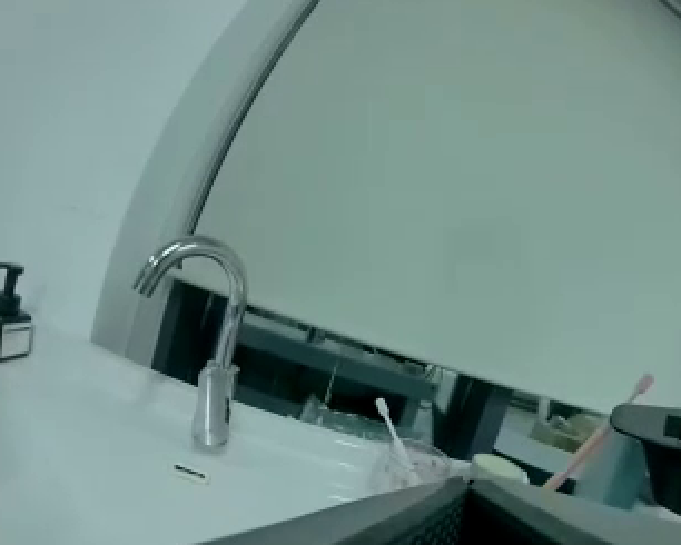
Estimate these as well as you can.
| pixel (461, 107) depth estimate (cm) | 73.6 |
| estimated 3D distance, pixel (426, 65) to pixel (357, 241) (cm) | 46.3 |
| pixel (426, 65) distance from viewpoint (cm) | 75.2 |
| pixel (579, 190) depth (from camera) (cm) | 70.1 |
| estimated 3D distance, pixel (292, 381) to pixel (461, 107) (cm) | 108.8 |
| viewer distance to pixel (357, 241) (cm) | 71.9 |
